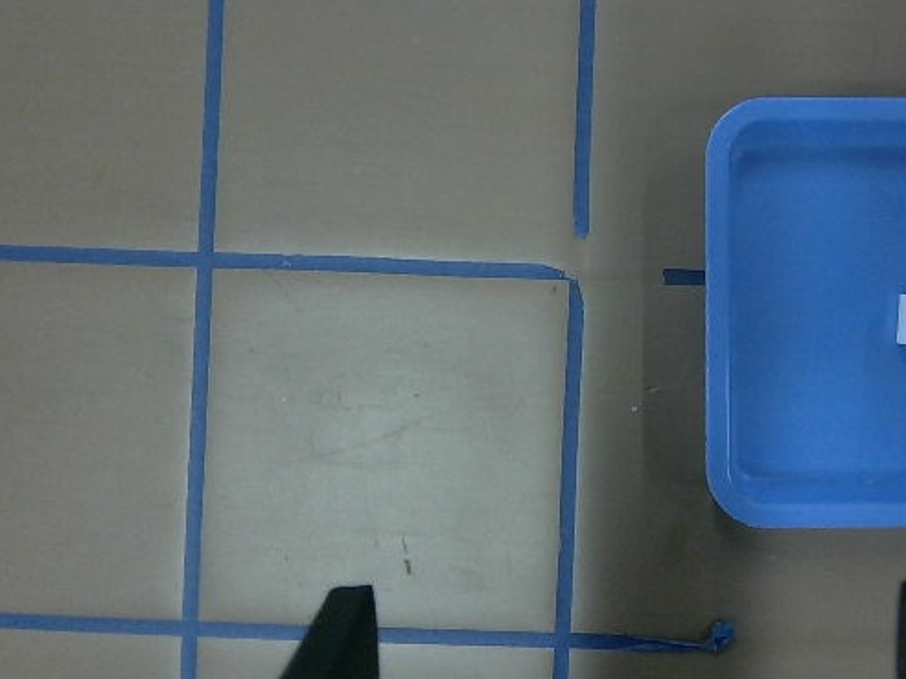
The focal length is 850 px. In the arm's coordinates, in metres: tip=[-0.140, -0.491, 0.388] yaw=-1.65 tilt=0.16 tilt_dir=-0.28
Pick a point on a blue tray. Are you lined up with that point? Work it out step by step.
Blue tray: pixel (847, 205)
Where the gripper would land: (582, 400)
Offset right in the picture ≈ 0.177 m
Offset up in the picture ≈ 0.123 m
Picture right, in the arm's axes = (cos(yaw), sin(yaw)) = (cos(-1.65), sin(-1.65)) = (-0.079, -0.997)
Picture up, in the arm's axes = (-sin(yaw), cos(yaw)) = (0.997, -0.079)
Move = offset right × picture right + offset up × picture up = 0.177 × (-0.079, -0.997) + 0.123 × (0.997, -0.079) = (0.109, -0.186) m
Target = tip + move = (-0.140, -0.491) + (0.109, -0.186) = (-0.031, -0.677) m
Length of the move = √(0.109² + (-0.186)²) = 0.216 m
Lined up (within 0.02 m)? 0.216 ≥ 0.02, so no
